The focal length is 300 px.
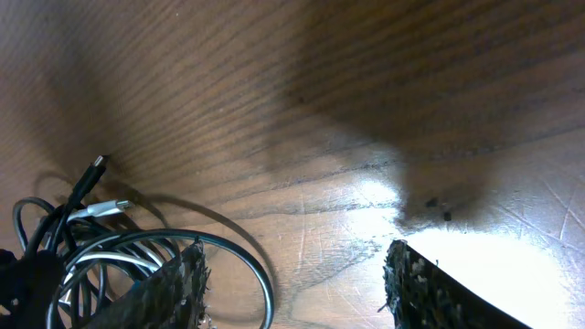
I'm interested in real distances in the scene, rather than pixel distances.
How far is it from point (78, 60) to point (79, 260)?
0.351ft

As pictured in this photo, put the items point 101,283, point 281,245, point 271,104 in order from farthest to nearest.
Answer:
1. point 101,283
2. point 281,245
3. point 271,104

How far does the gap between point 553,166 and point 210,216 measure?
0.437ft

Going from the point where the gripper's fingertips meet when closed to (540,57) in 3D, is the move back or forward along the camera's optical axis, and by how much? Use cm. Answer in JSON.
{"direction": "back", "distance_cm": 2.1}

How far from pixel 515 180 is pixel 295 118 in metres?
0.071

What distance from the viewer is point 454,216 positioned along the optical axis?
9.7 cm

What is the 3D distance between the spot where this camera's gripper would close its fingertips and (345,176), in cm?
3.9

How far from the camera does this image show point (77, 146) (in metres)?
0.179

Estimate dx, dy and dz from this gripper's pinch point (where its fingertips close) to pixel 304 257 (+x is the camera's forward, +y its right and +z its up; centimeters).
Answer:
(3.6, 0.7, -0.7)

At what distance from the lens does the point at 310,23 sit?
0.313 feet

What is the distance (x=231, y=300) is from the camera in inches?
6.50

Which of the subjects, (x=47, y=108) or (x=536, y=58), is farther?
(x=47, y=108)

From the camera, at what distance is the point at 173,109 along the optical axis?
0.440ft

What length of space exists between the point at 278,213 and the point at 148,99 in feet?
0.266

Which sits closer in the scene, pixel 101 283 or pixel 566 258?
pixel 566 258

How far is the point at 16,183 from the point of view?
23.4cm

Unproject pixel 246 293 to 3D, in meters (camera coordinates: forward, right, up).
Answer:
(0.158, -0.023, -0.070)

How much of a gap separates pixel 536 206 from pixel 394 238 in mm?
43

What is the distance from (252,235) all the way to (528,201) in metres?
0.105

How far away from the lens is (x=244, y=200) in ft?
0.442

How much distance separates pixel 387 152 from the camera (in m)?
0.099

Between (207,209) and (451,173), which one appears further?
(207,209)

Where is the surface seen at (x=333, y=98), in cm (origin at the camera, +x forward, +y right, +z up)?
(10.1, 1.5, 2.2)

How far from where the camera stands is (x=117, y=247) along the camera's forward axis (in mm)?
165

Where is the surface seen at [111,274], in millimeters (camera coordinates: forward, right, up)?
(216, -130, -82)

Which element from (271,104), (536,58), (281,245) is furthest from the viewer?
(281,245)

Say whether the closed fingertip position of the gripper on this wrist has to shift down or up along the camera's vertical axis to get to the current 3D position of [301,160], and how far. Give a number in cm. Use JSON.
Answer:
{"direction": "up", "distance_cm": 3.6}
